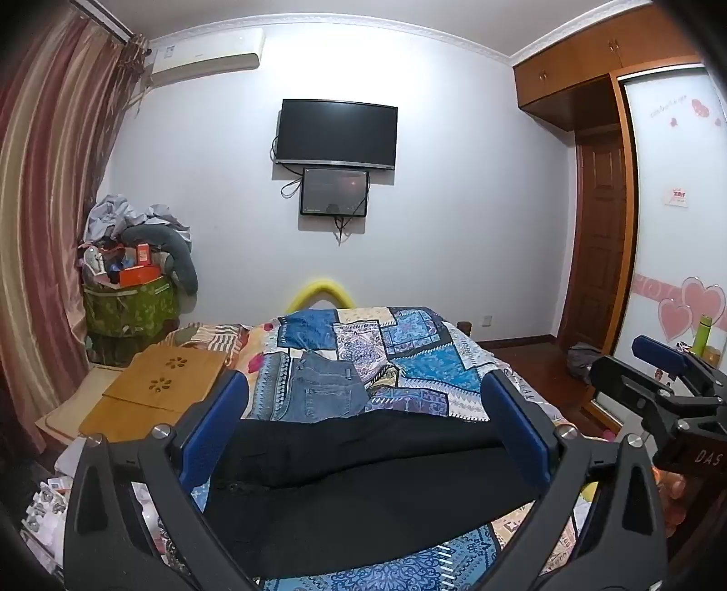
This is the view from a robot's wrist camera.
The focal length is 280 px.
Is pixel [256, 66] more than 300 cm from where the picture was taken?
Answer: No.
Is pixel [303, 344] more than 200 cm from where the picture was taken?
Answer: No.
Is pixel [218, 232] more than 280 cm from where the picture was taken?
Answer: No.
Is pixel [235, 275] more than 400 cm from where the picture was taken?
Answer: No.
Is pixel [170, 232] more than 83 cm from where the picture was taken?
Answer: Yes.
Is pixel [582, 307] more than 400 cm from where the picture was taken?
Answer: No.
